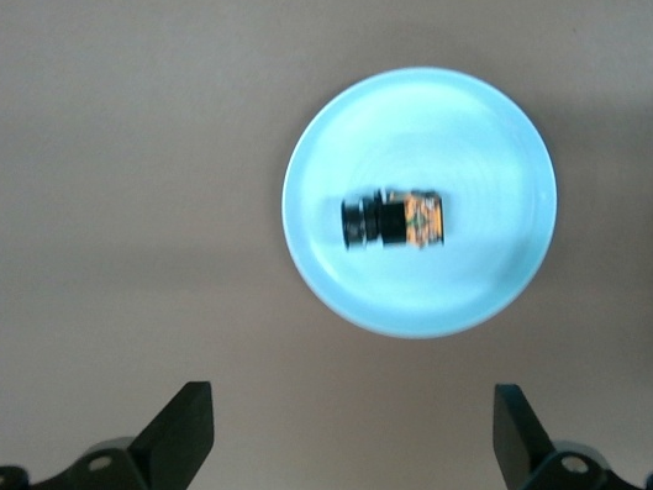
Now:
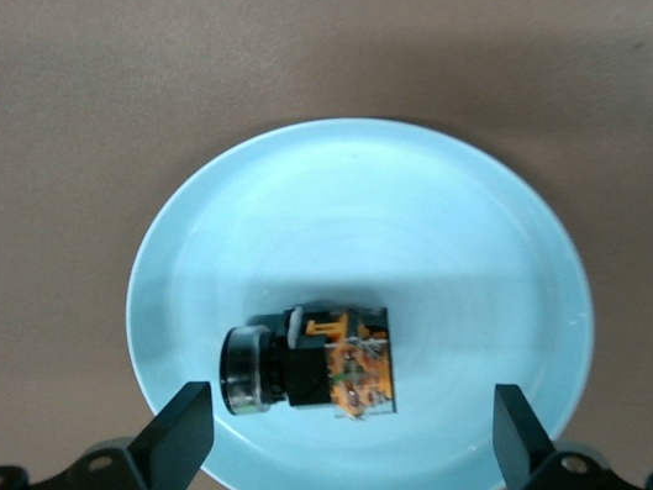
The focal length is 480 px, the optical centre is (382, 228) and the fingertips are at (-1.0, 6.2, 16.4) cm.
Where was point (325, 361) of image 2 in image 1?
[403, 211]
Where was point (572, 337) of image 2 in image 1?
[544, 209]
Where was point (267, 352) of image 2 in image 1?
[368, 207]
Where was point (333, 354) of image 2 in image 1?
[408, 206]
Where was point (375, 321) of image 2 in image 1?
[430, 193]
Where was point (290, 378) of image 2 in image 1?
[382, 223]
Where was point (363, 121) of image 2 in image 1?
[417, 70]
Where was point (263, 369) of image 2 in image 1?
[366, 219]
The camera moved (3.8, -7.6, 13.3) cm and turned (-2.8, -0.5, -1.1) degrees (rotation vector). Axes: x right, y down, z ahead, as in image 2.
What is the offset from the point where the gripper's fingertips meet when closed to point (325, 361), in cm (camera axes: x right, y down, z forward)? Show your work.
Same point in image 1: (403, 211)
Lens distortion: small
With the camera's turn undone = (403, 211) rotated by (2.8, 0.5, 1.1) degrees = (408, 188)
Shift in y = 188 - 361 = -173 px
Pixels from centre = 188 - 228 = -40 px
Depth = (focal length * move down - pixels from centre * move ahead) / shift = (480 * (-7.6) - (-40) * 13.3) / (-173) = (-3648 - (-532)) / (-173) = -3116 / (-173) = 18.0 cm
Right of the camera = (x - centre x) * depth / focal length = (325 - 382) * 18.0 / 480 = -2.1 cm
Down from the camera = (y - centre y) * depth / focal length = (361 - 228) * 18.0 / 480 = 5.0 cm
From the fingertips = (right, down, depth) - fingertips = (-2.1, 5.0, 18.0) - (-1.0, 6.2, 16.4) = (-1.1, -1.2, 1.6) cm
Between the fingers? no
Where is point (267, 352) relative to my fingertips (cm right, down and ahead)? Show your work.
Same point in image 1: (368, 207)
Lens distortion: small
With the camera's turn undone = (368, 207) rotated by (2.8, 0.5, 1.1) degrees = (373, 183)
Shift in y = 183 - 352 = -169 px
Pixels from centre = 183 - 228 = -45 px
Depth = (focal length * move down - pixels from centre * move ahead) / shift = (480 * (-7.6) - (-45) * 13.3) / (-169) = (-3648 - (-598.5)) / (-169) = -3049.5 / (-169) = 18.0 cm
Right of the camera = (x - centre x) * depth / focal length = (267 - 382) * 18.0 / 480 = -4.3 cm
Down from the camera = (y - centre y) * depth / focal length = (352 - 228) * 18.0 / 480 = 4.7 cm
From the fingertips = (right, down, depth) - fingertips = (-4.3, 4.7, 18.0) - (-1.0, 6.2, 16.4) = (-3.3, -1.5, 1.6) cm
Between the fingers? no
